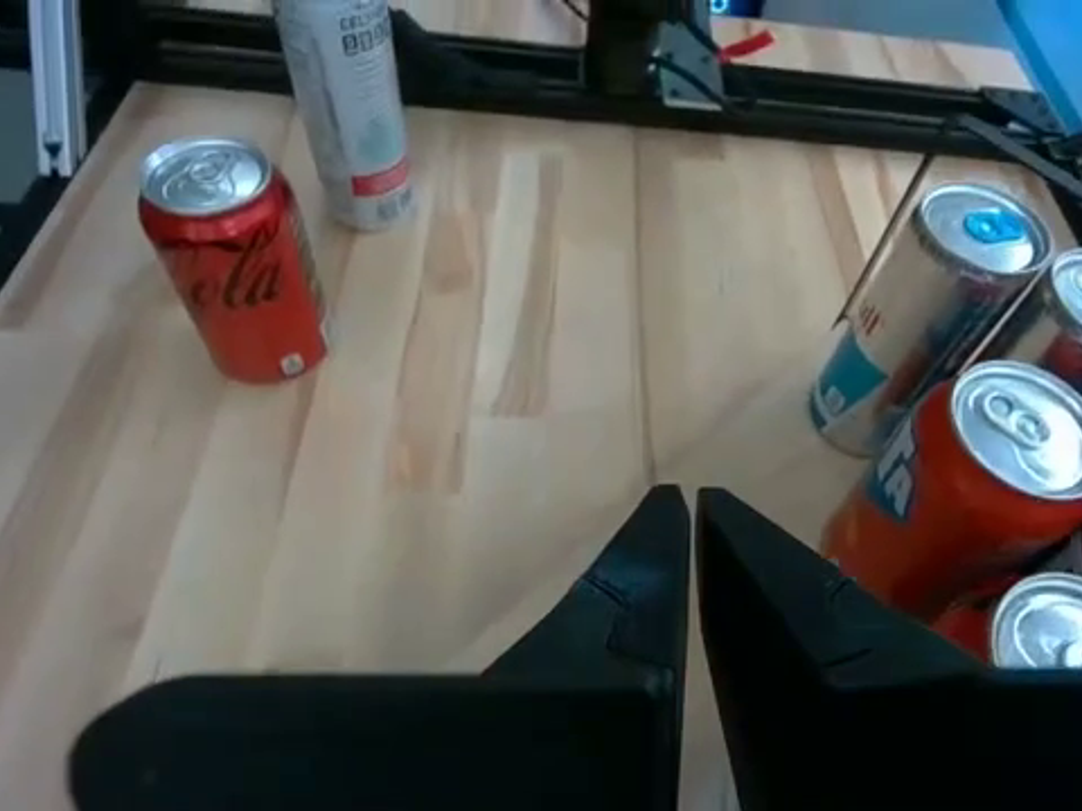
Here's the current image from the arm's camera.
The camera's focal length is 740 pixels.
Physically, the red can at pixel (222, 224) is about 12.6 cm in length.
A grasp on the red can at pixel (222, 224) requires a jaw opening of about 6.4 cm.
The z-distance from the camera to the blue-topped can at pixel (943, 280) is 27.7 cm.
